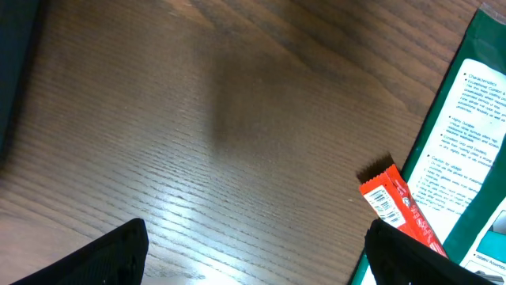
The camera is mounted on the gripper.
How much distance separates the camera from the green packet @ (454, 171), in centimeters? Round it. Approximately 20 centimetres.
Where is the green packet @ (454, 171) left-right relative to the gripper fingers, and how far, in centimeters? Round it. Maybe 15 centimetres to the right.
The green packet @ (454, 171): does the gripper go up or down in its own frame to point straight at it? Move down.
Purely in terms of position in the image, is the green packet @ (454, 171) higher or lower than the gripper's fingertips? In the image, the green packet @ (454, 171) appears higher than the gripper's fingertips.
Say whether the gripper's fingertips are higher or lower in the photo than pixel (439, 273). In the photo, the gripper's fingertips appear higher than pixel (439, 273).
